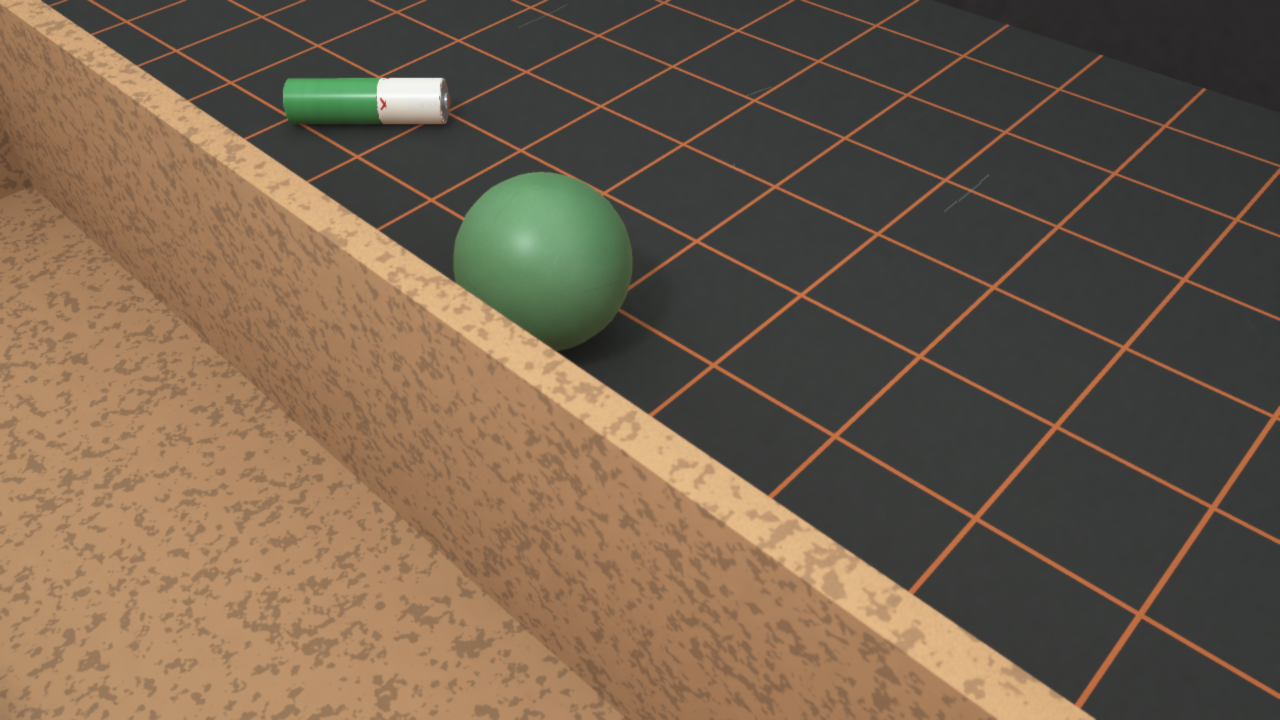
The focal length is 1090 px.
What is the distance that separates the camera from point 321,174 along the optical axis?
33.2cm

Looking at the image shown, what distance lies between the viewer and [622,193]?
322 millimetres

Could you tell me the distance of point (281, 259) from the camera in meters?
0.20

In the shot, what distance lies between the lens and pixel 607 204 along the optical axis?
0.26m

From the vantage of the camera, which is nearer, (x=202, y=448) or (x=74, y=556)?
(x=74, y=556)

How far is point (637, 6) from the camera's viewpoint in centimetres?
41.4

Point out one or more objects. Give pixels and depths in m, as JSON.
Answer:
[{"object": "ball", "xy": [546, 257], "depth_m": 0.241}]

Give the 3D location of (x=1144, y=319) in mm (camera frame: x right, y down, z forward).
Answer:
(128, -10, 276)

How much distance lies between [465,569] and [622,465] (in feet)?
0.27

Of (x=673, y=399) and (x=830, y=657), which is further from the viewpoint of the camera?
(x=673, y=399)

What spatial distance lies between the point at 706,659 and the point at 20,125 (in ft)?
0.81

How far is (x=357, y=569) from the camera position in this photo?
22.0cm

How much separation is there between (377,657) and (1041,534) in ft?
0.45

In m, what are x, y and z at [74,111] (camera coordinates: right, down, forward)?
(-0.130, -0.057, 0.251)

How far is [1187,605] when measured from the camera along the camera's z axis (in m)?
0.21

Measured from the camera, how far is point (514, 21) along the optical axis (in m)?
0.41

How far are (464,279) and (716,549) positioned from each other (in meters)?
0.13

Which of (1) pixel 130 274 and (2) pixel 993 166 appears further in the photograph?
(2) pixel 993 166
